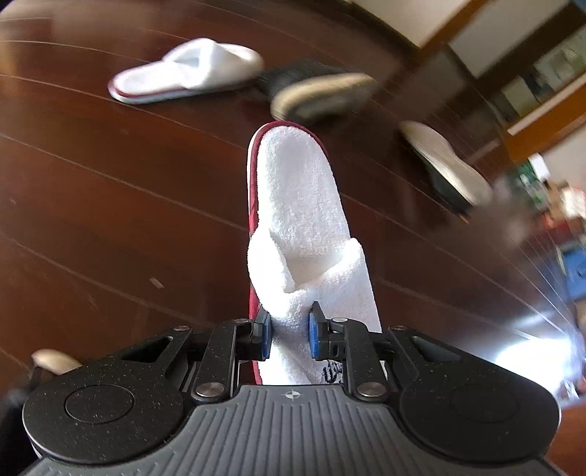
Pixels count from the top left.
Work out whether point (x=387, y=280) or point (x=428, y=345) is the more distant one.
point (x=387, y=280)
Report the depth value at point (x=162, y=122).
about 34 cm
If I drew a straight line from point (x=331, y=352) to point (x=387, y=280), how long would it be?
about 34 cm
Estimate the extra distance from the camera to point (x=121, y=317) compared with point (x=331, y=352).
about 14 cm
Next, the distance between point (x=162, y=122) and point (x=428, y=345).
about 41 cm
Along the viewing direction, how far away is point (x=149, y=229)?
about 28 cm
